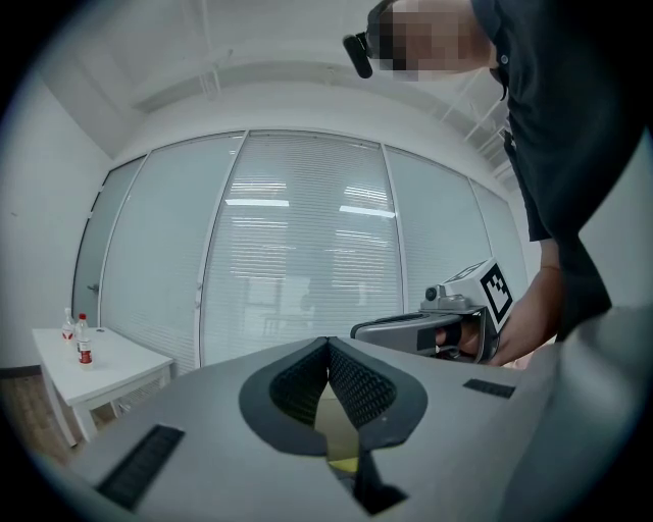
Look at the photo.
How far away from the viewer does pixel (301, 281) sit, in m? 0.753 meters
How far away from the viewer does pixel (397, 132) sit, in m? 1.160 meters
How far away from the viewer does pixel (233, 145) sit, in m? 0.891 meters
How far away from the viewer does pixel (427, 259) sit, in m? 0.881 meters
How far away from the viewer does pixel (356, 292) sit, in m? 0.777 meters
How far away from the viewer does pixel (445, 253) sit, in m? 0.921 meters
